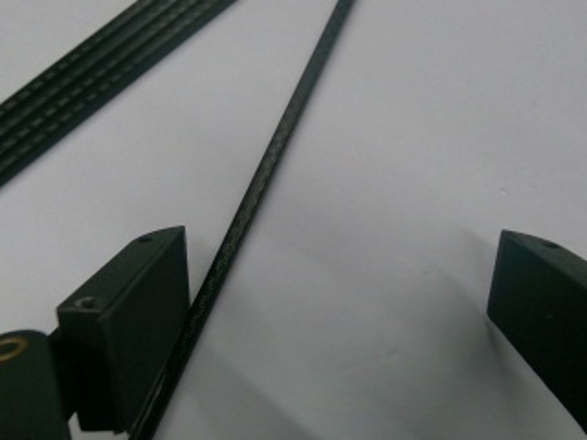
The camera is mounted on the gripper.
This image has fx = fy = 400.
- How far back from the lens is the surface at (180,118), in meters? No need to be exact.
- 0.13 m
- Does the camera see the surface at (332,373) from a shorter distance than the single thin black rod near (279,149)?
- Yes
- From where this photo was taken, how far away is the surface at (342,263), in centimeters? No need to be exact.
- 11 cm
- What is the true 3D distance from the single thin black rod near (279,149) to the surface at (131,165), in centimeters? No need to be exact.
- 5 cm
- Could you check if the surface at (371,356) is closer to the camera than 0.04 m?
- No
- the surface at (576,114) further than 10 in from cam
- No
